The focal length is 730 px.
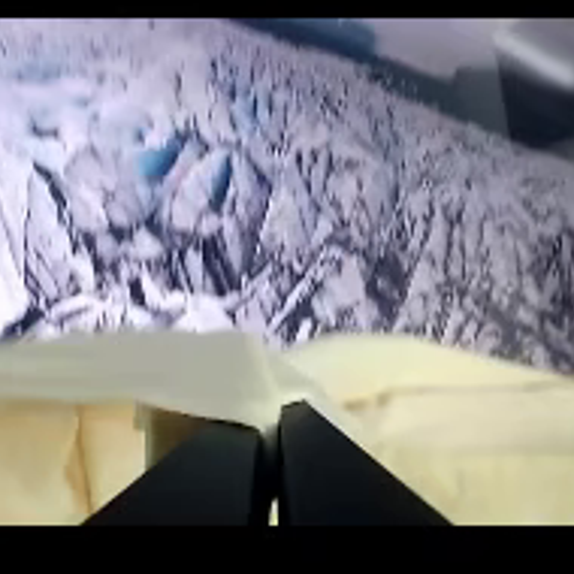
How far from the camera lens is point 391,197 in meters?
0.61

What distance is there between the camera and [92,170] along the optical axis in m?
0.42

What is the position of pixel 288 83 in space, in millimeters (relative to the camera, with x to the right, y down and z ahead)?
(1, -160, 569)

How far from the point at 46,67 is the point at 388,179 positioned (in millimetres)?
298

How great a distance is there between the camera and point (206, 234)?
465mm

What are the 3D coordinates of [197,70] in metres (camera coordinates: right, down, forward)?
(-0.063, -0.152, 0.507)

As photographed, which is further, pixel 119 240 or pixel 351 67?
pixel 351 67

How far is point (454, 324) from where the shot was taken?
620mm

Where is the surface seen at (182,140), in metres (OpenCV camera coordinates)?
(-0.069, -0.097, 0.476)

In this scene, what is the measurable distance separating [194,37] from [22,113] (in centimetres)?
16.2

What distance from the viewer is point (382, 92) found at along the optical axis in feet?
2.14

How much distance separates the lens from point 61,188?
405 mm

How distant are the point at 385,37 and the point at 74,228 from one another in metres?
0.38

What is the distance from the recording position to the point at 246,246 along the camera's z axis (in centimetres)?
48.4

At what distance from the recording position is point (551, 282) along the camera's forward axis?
0.75m

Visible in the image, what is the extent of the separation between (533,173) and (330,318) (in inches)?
15.02

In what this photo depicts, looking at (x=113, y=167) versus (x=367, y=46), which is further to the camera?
(x=367, y=46)

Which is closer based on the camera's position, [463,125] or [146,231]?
[146,231]

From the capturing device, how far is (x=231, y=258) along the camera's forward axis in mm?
473

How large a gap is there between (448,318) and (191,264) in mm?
259

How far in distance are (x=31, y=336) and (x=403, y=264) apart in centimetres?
32.1
